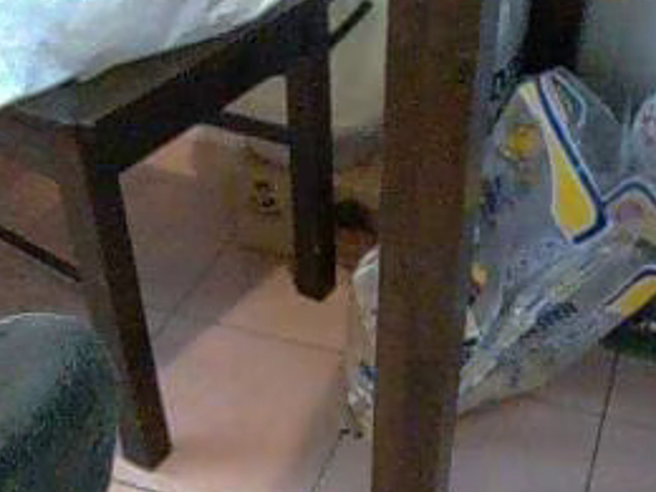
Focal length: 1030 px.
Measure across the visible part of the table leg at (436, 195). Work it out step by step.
True size ~ 5.9 cm
Edge pixels: (382, 194), (467, 197)
Size in the image = sqrt((467 - 382)**2 + (197 - 194)**2) = 85 px
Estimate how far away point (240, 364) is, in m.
1.139
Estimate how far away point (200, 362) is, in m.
1.137
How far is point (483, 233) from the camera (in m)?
1.060
